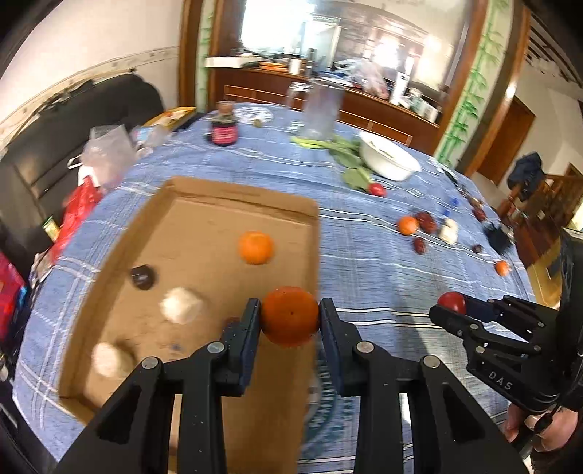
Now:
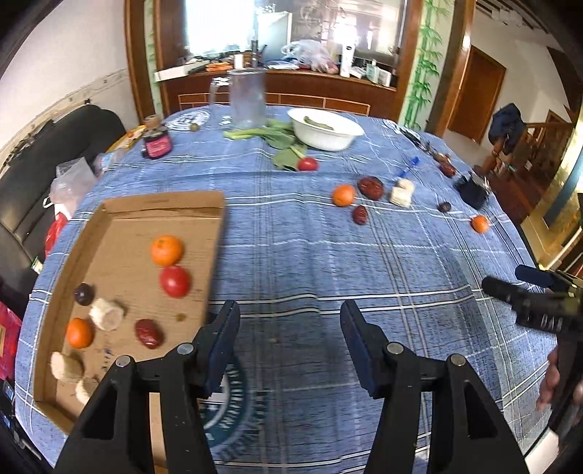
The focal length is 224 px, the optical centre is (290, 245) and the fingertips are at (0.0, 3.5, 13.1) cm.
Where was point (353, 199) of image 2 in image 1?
[414, 230]
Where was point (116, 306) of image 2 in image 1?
[196, 298]
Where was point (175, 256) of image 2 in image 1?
[268, 255]
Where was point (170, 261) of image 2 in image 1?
[263, 259]
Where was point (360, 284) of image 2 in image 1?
[420, 304]
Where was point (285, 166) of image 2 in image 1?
[358, 187]
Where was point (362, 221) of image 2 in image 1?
[421, 251]
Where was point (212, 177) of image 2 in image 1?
[289, 180]
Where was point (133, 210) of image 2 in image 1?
[207, 195]
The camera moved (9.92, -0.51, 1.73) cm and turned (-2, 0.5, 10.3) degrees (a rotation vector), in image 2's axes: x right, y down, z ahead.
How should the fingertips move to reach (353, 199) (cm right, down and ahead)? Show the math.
Same point in image 1: (414, 230)
Lens distortion: too large to triangulate
Depth by eye ≈ 29.5 cm
Right of the camera ≈ 8.6 cm
Down from the camera ≈ -6.3 cm
From the fingertips = (right, down, depth) − fingertips = (8.6, -6.3, 29.5) − (0.0, 3.5, 13.1) = (8.6, -9.8, 16.4) cm
Would closing now pinch that exact spot? no
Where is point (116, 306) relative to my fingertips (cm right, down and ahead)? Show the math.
Same point in image 1: (196, 298)
Lens distortion: too large to triangulate
Depth by eye ≈ 16.7 cm
Right of the camera ≈ -17.3 cm
Down from the camera ≈ 6.0 cm
From the fingertips = (right, down, depth) − fingertips = (-17.3, 6.0, 16.7) − (0.0, 3.5, 13.1) = (-17.3, 2.5, 3.6) cm
Would closing now pinch that exact spot? no
